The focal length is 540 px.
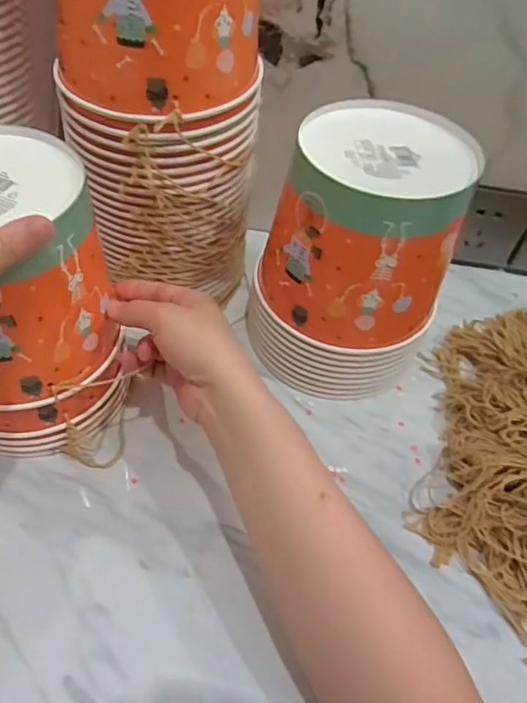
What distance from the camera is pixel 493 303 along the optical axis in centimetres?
60.7

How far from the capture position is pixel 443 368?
53.6 centimetres

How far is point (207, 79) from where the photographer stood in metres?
0.380

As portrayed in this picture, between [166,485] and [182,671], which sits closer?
[182,671]

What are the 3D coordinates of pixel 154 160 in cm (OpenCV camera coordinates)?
(-8.3, -13.9, 39.8)

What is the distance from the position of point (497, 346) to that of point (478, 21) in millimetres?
268

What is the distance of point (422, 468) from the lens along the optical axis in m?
0.468

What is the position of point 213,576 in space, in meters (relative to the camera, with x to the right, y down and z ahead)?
(-0.039, 0.166, 0.385)

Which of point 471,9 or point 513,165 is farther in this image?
point 513,165

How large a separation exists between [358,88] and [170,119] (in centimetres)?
21.6

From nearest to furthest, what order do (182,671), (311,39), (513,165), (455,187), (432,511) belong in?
(182,671)
(455,187)
(432,511)
(311,39)
(513,165)

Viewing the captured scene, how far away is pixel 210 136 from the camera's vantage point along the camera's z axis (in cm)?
40.9

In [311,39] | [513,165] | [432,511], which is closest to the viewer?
[432,511]

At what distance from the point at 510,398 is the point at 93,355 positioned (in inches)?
13.13

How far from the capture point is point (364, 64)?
1.643 ft

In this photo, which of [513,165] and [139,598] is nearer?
[139,598]

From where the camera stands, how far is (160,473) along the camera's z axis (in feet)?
1.413

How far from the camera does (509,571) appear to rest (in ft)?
1.343

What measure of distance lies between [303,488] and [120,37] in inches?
12.05

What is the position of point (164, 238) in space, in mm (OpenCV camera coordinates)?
(-87, -95, 456)

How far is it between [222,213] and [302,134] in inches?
4.01

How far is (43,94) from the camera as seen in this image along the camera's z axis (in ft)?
1.441

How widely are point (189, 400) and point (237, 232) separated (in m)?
0.219
